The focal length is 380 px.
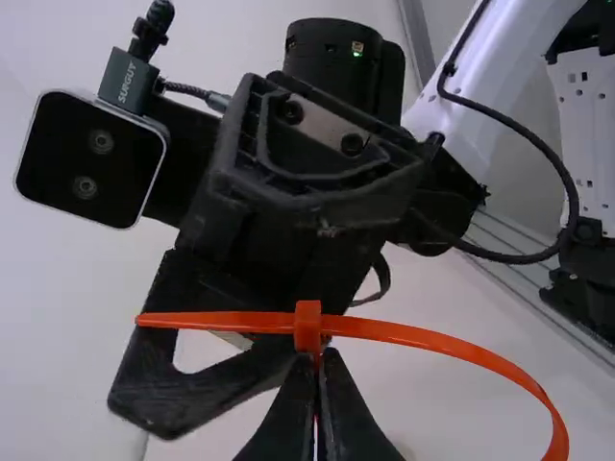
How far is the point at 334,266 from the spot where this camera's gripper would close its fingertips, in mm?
51

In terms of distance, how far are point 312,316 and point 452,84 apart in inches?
9.23

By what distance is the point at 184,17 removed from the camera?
2.402 ft

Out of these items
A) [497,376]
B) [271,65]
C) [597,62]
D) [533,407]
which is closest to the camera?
[597,62]

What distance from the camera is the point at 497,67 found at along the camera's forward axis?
256 millimetres

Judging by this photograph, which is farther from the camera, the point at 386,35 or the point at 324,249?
the point at 386,35

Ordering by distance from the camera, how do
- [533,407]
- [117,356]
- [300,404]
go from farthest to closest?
1. [117,356]
2. [533,407]
3. [300,404]

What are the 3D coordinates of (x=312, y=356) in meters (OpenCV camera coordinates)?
(-0.001, 0.029, 0.087)

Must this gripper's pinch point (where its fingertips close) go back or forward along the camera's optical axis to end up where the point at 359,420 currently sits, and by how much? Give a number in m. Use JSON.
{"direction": "back", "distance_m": 0.034}

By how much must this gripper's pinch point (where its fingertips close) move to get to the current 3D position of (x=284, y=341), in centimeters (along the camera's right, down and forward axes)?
(-1.0, -0.2, 1.8)

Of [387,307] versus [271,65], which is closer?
[387,307]

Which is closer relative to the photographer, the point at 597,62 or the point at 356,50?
the point at 356,50

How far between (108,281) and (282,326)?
79.1 cm

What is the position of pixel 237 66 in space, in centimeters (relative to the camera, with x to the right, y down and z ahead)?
(-16.4, -35.3, 78.7)

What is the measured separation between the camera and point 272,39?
2.556ft

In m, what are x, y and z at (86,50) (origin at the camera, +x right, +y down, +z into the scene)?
(-0.443, -0.356, 0.718)

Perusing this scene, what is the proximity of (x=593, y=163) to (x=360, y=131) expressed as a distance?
1.163 feet

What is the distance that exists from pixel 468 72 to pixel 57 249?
0.704 m

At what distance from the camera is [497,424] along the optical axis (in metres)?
0.457

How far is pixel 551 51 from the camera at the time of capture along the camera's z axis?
1.140 ft

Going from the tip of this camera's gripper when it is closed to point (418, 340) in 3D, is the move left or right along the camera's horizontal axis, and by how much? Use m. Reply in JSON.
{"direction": "right", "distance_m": 0.028}

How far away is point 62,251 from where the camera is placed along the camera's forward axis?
2.191 feet

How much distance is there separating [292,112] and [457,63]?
199mm

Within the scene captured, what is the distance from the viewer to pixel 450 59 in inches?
10.70

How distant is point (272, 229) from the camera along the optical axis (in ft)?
0.455

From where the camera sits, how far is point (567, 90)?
0.352m

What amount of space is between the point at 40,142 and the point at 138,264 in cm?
86.8
